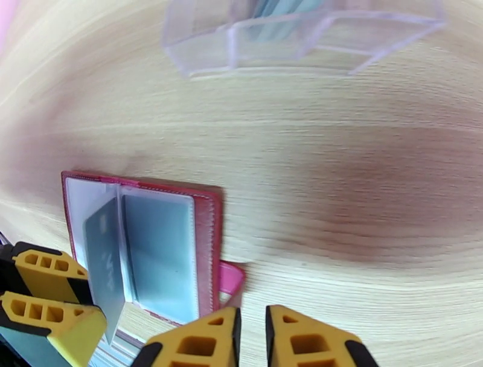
keeping the gripper still, which horizontal direction in the frame should the card holder near (x=205, y=242) go to line up with it? Answer: right
Quick check: is the dark credit card near (x=104, y=259) left or right of the hand in the frame? Answer: left
